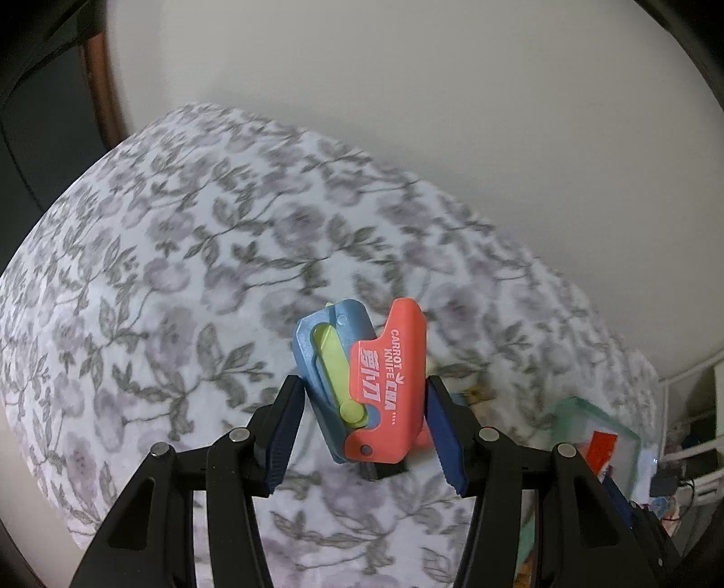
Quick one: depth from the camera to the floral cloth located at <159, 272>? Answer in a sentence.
The floral cloth located at <159, 272> appears at a camera distance of 24.8 centimeters.
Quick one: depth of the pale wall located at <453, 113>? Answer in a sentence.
The pale wall located at <453, 113> appears at a camera distance of 29.8 centimeters.
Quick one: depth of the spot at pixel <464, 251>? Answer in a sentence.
The spot at pixel <464, 251> appears at a camera distance of 33.5 centimeters.
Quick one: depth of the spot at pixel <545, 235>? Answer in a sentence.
The spot at pixel <545, 235> appears at a camera distance of 35.1 centimeters.
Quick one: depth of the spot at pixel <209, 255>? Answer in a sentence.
The spot at pixel <209, 255> appears at a camera distance of 26.9 centimeters.
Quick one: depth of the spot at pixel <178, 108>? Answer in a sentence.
The spot at pixel <178, 108> appears at a camera distance of 41.1 centimeters.
